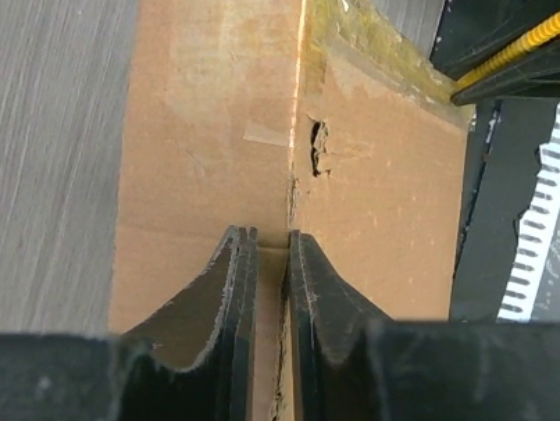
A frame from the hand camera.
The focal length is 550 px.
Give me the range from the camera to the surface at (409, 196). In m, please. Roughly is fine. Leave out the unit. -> 0.26
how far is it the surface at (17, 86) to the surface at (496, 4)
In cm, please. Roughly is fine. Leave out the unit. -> 35
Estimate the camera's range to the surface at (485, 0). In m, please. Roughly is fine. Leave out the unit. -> 0.40
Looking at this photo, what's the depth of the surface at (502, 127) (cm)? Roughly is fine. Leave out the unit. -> 40
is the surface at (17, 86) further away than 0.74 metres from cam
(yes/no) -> no
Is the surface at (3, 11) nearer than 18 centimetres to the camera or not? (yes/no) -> no
